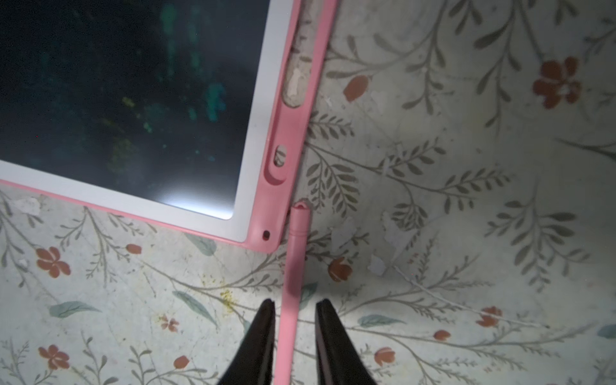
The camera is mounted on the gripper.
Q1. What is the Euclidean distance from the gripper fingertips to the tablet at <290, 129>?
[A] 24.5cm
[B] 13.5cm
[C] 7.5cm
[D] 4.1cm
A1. C

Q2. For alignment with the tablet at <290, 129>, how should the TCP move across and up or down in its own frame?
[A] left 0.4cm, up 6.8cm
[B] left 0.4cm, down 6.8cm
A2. A

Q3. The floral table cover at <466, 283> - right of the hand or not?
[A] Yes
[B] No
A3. A

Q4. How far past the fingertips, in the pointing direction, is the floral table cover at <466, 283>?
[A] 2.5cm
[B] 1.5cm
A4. B

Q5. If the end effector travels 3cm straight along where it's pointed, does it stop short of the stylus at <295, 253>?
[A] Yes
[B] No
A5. B

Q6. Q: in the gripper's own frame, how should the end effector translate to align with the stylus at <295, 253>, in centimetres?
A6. left 0.3cm, up 1.7cm

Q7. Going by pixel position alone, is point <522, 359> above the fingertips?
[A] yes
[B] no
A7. B

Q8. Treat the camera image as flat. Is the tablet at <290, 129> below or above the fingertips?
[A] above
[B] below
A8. A

